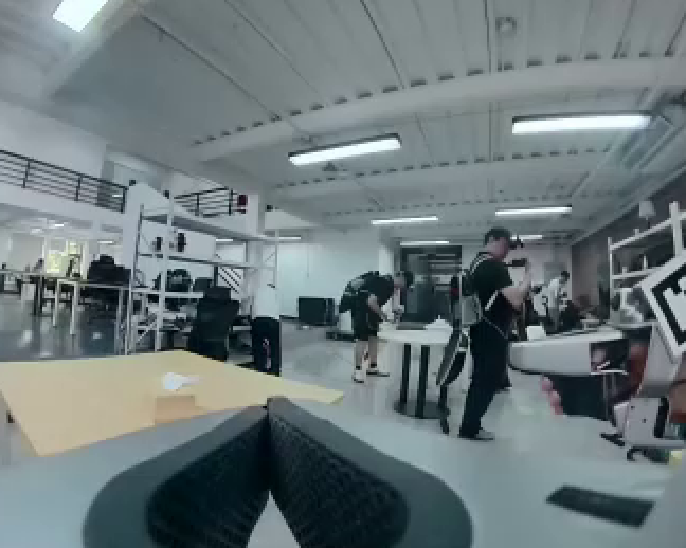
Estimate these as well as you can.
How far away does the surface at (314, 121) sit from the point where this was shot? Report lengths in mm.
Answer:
It's 2804 mm away.
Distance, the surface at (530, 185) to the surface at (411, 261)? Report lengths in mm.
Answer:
Looks like 2715 mm.
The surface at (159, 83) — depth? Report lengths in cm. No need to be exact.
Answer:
212 cm, roughly.
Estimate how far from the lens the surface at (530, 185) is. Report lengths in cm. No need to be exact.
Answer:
Maybe 486 cm.
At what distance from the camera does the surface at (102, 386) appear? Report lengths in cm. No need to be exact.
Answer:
The surface at (102, 386) sits about 88 cm away.
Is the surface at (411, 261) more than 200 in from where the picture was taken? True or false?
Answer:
true
